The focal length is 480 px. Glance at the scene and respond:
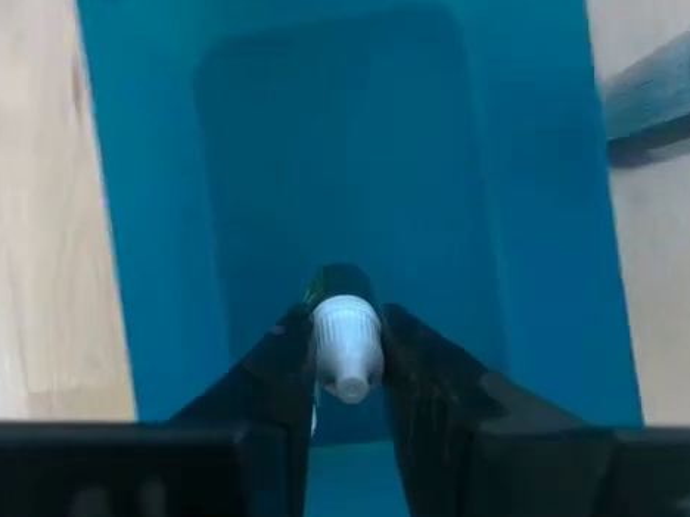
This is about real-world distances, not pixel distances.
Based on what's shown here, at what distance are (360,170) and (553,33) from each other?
3.31 inches

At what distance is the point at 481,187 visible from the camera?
0.613 feet

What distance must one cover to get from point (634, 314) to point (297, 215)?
13.3 centimetres

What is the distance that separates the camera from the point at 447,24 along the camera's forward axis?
7.22 inches

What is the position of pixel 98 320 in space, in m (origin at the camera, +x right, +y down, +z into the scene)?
(-0.102, 0.026, 0.188)

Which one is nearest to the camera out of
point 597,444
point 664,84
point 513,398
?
point 597,444

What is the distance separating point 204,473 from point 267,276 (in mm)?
156

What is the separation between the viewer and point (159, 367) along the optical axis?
0.187 metres

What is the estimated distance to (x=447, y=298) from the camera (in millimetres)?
188

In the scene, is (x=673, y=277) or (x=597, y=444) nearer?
(x=597, y=444)

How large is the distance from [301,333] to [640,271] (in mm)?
156

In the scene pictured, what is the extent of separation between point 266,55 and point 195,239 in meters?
0.077

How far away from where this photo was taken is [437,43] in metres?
0.184

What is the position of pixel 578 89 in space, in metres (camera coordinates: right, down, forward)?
(0.084, -0.062, 0.182)

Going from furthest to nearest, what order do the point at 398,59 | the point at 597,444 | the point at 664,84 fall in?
the point at 398,59
the point at 664,84
the point at 597,444

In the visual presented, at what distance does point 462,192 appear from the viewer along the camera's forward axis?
0.187 meters

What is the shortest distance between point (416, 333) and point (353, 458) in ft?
0.385

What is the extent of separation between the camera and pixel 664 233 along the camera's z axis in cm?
18.9

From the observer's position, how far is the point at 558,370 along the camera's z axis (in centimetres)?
18.9

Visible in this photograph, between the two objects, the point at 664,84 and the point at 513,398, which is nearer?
the point at 513,398

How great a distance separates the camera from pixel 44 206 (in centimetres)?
18.7

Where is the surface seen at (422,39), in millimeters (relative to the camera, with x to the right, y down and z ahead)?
(29, -83, 184)
